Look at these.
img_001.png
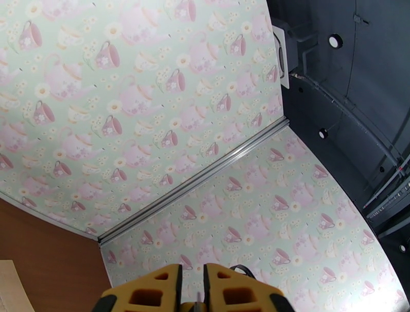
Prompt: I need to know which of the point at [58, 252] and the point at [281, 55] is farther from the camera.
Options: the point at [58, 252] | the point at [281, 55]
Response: the point at [281, 55]

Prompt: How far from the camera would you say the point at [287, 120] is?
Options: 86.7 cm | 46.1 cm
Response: 86.7 cm

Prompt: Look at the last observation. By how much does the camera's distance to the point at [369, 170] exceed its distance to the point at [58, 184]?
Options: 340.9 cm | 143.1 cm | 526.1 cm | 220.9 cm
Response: 220.9 cm

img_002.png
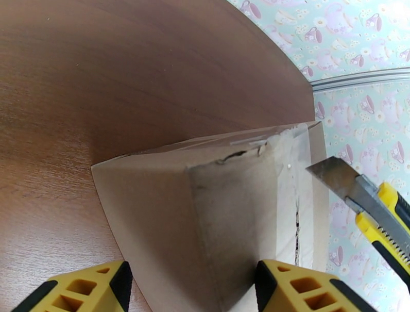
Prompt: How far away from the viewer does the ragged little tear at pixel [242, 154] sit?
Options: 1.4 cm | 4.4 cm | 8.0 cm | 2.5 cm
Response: 8.0 cm

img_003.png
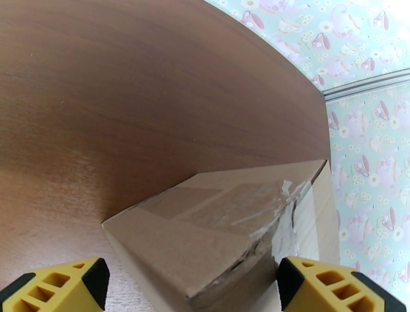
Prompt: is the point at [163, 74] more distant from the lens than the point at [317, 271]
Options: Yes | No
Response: Yes

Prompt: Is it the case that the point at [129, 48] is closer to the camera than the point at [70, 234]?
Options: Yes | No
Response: No

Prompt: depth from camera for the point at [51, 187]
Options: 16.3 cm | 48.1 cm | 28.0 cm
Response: 16.3 cm

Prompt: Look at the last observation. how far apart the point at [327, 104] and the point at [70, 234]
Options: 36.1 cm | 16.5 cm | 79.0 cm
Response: 79.0 cm

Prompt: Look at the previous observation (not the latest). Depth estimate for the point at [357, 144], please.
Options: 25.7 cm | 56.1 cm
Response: 56.1 cm

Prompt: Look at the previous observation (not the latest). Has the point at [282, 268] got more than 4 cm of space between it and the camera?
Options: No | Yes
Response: Yes

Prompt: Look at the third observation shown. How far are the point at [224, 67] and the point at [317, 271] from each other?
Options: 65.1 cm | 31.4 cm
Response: 31.4 cm

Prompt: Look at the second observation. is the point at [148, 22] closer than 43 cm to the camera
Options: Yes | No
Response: Yes

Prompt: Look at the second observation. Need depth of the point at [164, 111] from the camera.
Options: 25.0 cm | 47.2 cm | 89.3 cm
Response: 25.0 cm

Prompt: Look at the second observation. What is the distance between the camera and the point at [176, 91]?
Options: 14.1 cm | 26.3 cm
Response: 26.3 cm

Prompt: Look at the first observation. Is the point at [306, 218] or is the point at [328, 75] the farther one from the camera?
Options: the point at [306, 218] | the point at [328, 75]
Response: the point at [328, 75]

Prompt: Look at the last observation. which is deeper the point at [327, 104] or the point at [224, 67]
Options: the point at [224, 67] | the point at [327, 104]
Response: the point at [327, 104]

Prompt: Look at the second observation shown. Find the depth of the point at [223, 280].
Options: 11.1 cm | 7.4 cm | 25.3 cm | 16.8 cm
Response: 7.4 cm

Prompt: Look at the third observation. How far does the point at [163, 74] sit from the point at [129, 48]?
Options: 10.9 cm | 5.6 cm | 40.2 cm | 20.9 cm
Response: 5.6 cm

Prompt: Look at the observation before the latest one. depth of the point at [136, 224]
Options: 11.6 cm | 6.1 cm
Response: 11.6 cm

